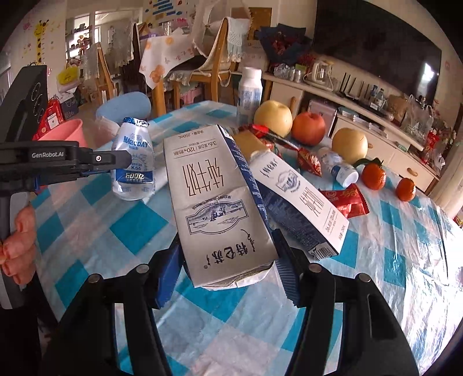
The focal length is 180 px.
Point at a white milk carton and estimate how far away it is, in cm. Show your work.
Position in the image: (214, 202)
Endpoints: (174, 218), (262, 198)
Size in the image = sqrt((262 - 174)^2 + (218 - 198)^2) = 90 px
True size ≈ 5.9 cm
Distance from the camera = focal length * true size / size in the image = 180 * 5.9 / 90 = 11.8 cm
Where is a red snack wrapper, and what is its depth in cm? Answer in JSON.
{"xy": [345, 200], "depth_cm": 20.4}
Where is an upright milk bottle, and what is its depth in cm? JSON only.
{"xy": [249, 94], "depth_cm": 32.6}
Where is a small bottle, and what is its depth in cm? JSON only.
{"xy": [343, 172], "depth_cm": 24.6}
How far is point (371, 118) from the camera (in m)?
0.912
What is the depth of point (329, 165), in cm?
26.9
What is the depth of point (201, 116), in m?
0.414
